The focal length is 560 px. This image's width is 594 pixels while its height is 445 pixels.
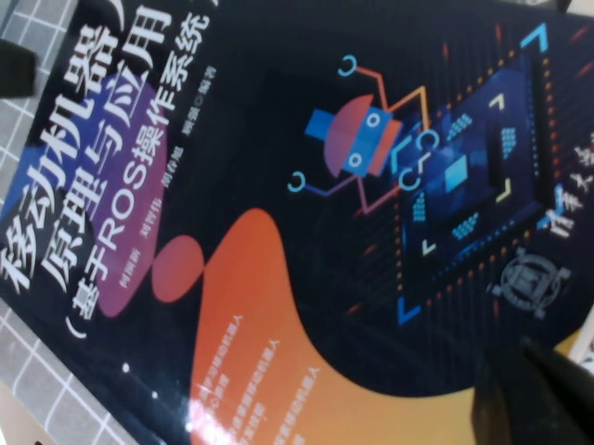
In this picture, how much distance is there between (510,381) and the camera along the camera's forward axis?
0.323 ft

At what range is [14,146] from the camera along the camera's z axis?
434 mm

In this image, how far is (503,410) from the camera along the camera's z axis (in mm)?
97

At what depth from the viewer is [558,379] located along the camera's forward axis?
3.87 inches

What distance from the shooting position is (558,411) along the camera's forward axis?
88mm

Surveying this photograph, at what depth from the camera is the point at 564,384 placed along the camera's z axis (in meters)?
0.097
